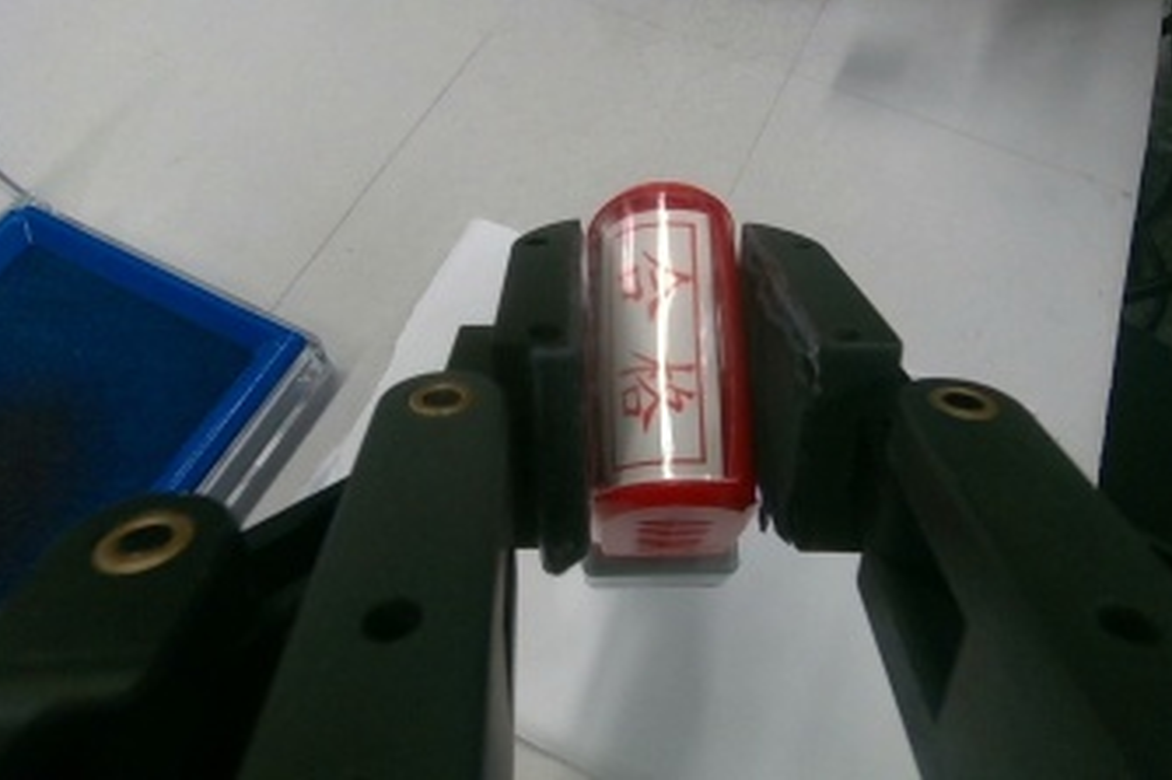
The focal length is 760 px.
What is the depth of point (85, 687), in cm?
4.8
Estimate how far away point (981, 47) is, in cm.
25.1
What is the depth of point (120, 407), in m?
0.164
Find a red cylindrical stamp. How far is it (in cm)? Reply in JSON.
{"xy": [666, 376], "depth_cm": 10.1}
